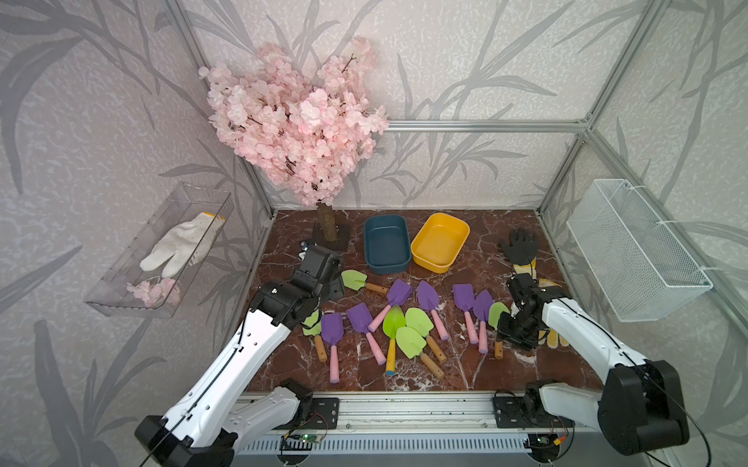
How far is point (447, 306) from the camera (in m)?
0.95
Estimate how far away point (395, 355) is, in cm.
83.4
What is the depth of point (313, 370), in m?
0.82
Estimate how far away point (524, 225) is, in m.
1.18
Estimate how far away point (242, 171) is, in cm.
107.3
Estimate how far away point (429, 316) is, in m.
0.91
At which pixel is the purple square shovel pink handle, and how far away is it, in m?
(399, 294), 0.971 m
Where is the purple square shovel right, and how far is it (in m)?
(463, 294), 0.956 m
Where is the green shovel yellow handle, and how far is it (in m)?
(394, 320), 0.907 m
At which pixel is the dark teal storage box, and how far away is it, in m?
(388, 244), 1.098 m
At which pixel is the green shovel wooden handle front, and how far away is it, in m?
(413, 345), 0.867 m
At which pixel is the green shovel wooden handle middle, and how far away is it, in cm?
(415, 318), 91.2 cm
